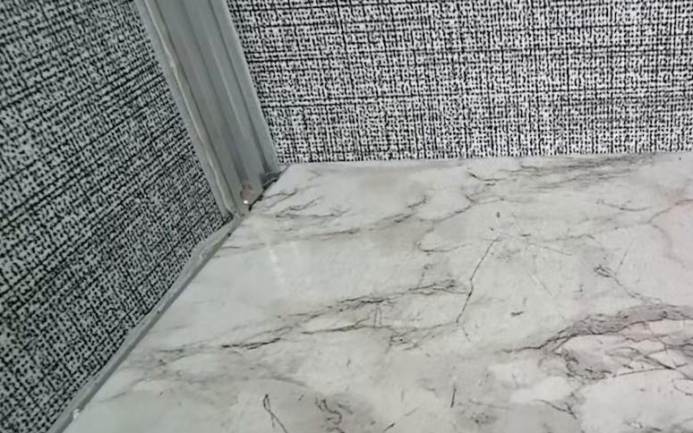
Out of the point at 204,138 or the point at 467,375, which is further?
the point at 204,138

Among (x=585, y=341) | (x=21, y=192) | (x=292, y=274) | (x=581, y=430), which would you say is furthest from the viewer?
(x=21, y=192)

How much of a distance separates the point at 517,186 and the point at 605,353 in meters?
0.17

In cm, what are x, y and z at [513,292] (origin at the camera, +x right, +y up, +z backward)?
(9.1, -3.9, -32.4)

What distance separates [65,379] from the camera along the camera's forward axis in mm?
442

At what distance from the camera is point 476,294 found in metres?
0.33

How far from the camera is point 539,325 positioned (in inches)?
11.65

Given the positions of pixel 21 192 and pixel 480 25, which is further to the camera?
pixel 480 25

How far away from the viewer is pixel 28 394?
1.379ft

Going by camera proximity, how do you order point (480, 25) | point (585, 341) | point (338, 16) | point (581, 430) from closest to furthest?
1. point (581, 430)
2. point (585, 341)
3. point (480, 25)
4. point (338, 16)

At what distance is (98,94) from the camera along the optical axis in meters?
0.49

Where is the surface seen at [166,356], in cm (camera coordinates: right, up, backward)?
(-8.9, -7.2, -36.7)

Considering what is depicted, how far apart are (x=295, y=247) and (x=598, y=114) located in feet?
0.83

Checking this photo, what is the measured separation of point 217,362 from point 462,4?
299mm

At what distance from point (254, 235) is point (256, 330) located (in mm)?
103

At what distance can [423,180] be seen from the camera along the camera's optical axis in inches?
18.10

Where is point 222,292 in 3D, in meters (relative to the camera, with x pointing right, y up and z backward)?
(-0.068, -0.045, -0.407)

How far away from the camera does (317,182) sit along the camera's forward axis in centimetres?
49.6

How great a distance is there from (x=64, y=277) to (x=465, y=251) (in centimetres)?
24.9

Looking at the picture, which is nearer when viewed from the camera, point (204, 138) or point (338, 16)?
point (338, 16)

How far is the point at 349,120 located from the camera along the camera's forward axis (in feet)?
1.80

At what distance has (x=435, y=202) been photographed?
42.9 centimetres

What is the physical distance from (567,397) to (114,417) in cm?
22.0
